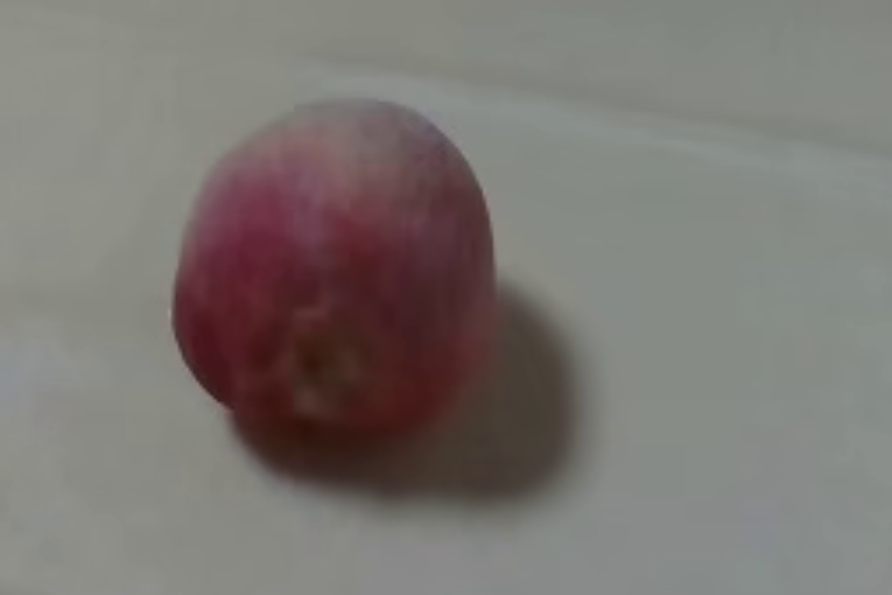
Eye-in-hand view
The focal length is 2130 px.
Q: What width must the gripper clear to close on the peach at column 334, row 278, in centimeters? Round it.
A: approx. 6 centimeters
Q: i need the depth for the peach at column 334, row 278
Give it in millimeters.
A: approx. 426 millimeters
